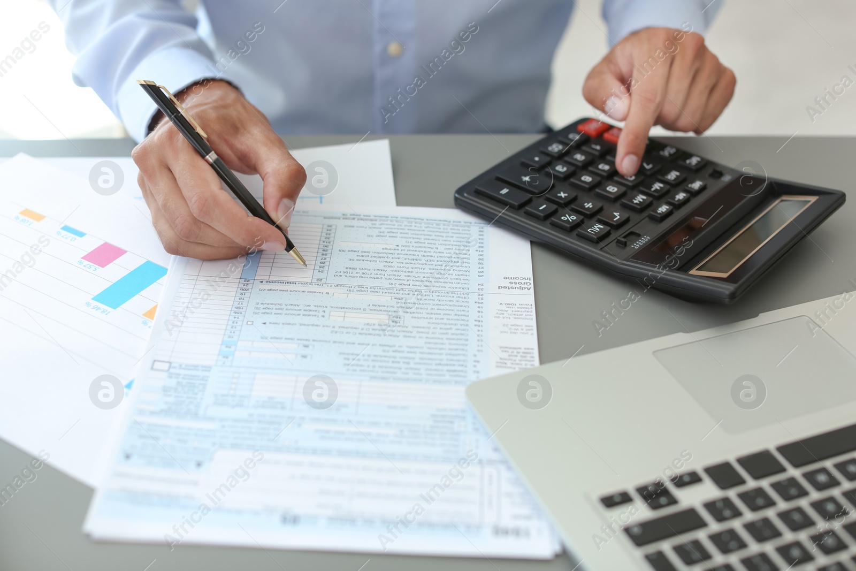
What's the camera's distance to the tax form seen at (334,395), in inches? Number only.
13.9

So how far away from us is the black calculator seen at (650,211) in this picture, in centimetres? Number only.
42.9

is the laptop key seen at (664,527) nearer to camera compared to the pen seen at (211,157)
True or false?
true

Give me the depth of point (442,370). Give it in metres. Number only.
0.367

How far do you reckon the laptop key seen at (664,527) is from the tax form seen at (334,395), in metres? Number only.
0.152

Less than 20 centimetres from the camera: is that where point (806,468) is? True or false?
false

